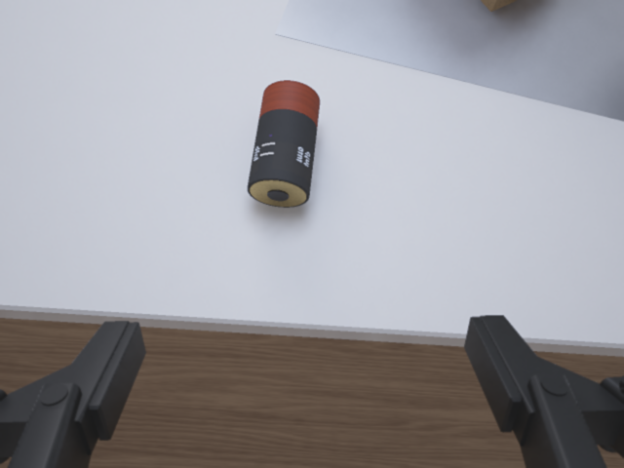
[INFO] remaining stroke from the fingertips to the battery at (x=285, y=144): 14 cm
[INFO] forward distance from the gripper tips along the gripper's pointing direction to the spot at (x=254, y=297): 11 cm
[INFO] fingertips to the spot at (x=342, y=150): 18 cm
